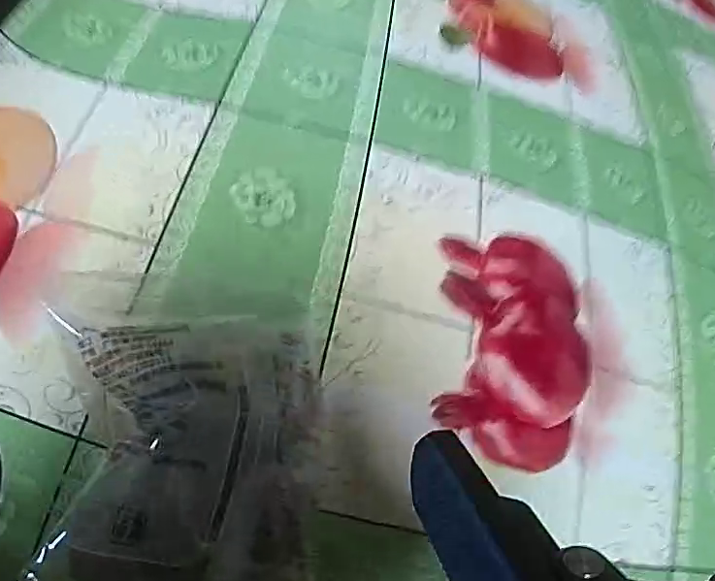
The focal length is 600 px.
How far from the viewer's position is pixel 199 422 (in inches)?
4.67

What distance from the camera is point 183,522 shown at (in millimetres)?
116

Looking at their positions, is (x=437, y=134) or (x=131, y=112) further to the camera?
(x=437, y=134)

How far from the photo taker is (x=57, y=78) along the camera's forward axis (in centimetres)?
20.4

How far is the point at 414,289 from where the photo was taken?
0.198 metres

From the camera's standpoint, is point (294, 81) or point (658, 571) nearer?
point (658, 571)

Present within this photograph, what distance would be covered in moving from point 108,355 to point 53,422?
1.82 inches

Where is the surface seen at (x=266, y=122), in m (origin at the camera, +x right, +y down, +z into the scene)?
(-0.033, -0.063, 0.218)

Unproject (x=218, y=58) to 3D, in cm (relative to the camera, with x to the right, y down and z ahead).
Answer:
(-5.4, -9.7, 23.0)

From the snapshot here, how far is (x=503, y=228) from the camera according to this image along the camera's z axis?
0.221 m

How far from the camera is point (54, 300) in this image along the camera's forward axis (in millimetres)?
164

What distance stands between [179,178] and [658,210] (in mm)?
211

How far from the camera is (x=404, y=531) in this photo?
16.0 cm

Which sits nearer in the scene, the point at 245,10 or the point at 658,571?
the point at 658,571

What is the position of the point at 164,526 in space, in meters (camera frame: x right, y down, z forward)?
(-0.039, 0.051, 0.115)

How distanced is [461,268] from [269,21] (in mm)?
141

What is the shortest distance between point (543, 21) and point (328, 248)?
0.215m

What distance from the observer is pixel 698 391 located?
211 mm

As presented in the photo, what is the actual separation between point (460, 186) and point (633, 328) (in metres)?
0.088

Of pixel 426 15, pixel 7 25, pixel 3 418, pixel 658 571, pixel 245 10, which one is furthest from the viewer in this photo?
pixel 426 15

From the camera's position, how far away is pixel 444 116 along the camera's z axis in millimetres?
243

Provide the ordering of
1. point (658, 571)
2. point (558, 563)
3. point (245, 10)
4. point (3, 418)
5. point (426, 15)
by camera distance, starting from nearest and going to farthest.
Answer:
point (558, 563) < point (3, 418) < point (658, 571) < point (245, 10) < point (426, 15)

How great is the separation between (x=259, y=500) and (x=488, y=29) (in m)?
0.260
